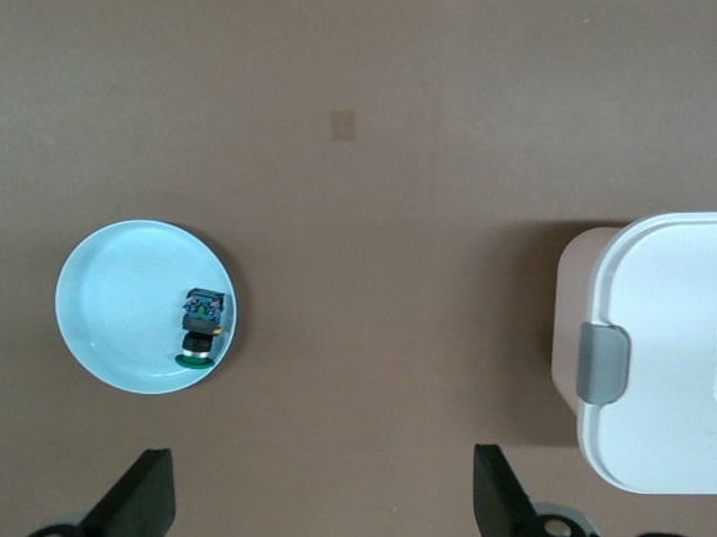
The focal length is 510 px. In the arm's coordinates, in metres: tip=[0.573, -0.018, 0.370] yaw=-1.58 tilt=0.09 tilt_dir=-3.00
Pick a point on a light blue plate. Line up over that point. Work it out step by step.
Light blue plate: at (125, 280)
Going straight down, the gripper lands at: (343, 259)
Gap right in the image ≈ -0.231 m
Gap up in the image ≈ -0.015 m
Image right, in the arm's axes = (cos(yaw), sin(yaw)) = (cos(-1.58), sin(-1.58)) = (-0.009, -1.000)
Image up, in the arm's axes = (-sin(yaw), cos(yaw)) = (1.000, -0.009)
Move = gap right × image right + gap up × image up = -0.231 × (-0.009, -1.000) + (-0.015) × (1.000, -0.009) = (-0.013, 0.231) m
Goal = tip + move = (0.573, -0.018) + (-0.013, 0.231) = (0.560, 0.213) m
Length of the move = √((-0.013)² + 0.231²) = 0.231 m
Lined up to begin with (within 0.02 m)? 0.231 ≥ 0.02, so no
